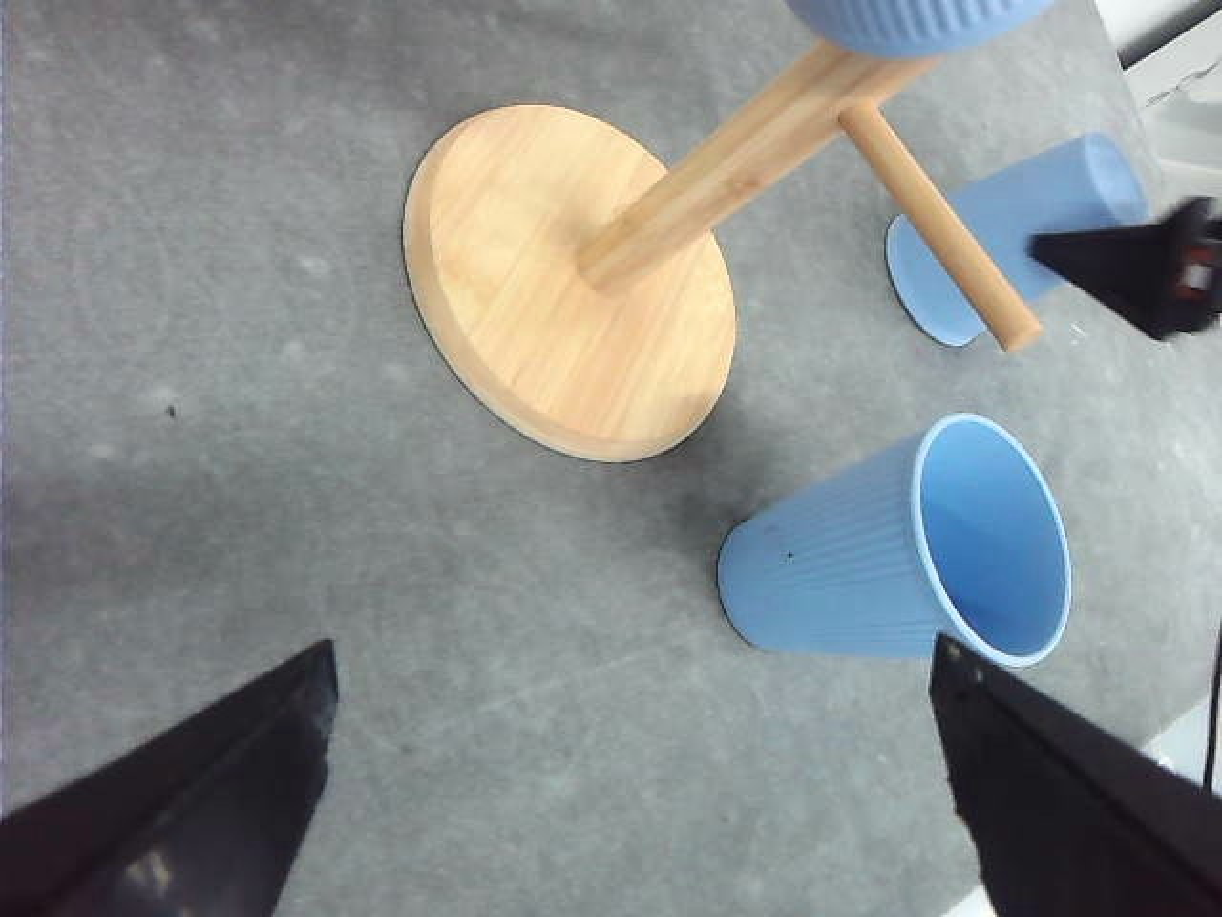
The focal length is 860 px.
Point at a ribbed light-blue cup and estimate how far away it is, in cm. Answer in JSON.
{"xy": [930, 568], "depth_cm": 25.3}
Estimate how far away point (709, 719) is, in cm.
33.5
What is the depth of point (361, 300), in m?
0.302
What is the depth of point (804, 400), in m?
0.421
